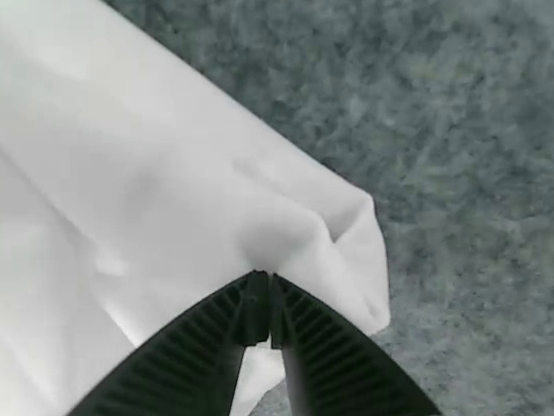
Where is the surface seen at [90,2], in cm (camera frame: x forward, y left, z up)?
(9.6, 3.7, 4.1)

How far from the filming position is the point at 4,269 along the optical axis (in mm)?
139

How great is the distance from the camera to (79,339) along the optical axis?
152 mm

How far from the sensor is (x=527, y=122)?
0.098 meters

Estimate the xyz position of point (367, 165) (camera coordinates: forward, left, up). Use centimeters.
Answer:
(10.7, -2.1, 1.0)

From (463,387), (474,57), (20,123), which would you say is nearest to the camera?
(474,57)

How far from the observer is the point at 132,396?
0.086 m

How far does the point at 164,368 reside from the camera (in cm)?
9.3

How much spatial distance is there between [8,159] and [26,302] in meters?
0.049

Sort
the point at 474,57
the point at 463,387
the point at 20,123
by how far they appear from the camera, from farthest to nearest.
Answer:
the point at 463,387 → the point at 20,123 → the point at 474,57

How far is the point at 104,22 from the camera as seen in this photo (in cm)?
9.8

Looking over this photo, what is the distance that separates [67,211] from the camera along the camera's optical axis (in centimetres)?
12.6

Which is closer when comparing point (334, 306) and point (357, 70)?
point (357, 70)

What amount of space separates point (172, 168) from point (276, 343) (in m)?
0.050

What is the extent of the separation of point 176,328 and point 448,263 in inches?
2.76

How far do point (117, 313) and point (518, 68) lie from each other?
0.415 ft

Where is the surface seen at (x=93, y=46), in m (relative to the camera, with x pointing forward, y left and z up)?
(0.101, 0.039, 0.034)

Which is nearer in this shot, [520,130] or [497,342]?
[520,130]

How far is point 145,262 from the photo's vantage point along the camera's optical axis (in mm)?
132

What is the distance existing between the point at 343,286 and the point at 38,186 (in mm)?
83

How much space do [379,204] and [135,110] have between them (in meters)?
0.061

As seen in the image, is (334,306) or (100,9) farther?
(334,306)

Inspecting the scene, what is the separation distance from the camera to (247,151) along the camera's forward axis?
10.7 cm
